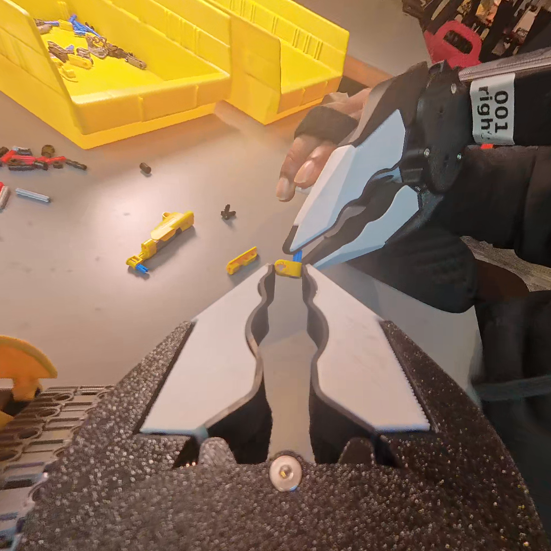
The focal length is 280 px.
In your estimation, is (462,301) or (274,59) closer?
(462,301)

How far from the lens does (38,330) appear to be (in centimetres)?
18.3

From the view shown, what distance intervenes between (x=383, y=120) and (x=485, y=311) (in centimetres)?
23.9

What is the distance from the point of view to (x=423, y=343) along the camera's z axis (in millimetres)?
245

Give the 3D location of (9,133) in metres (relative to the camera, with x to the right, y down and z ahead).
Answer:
(-0.245, -0.130, 0.290)

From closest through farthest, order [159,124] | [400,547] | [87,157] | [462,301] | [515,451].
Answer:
[400,547] → [515,451] → [462,301] → [87,157] → [159,124]

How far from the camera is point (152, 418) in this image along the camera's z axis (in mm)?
65

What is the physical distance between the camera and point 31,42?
23.0cm

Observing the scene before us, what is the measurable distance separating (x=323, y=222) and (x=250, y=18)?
22.85 inches

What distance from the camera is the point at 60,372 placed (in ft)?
0.56

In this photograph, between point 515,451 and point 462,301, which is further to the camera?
point 462,301

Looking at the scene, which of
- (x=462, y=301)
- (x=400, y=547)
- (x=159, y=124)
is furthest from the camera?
(x=159, y=124)

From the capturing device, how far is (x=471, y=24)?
4046 mm

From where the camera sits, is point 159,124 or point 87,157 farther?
point 159,124

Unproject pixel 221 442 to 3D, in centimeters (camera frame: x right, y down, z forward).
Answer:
(-1.1, 3.6, 5.8)

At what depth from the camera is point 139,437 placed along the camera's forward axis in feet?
0.20

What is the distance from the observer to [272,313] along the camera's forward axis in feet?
0.76

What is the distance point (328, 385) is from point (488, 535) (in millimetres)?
39

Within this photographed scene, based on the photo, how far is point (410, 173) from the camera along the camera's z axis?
18.9cm

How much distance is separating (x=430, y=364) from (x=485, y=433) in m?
0.02

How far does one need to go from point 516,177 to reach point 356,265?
0.20m

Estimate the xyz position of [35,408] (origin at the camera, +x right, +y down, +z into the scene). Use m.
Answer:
(-0.097, 0.055, 0.117)

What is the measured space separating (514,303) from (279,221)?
260 millimetres
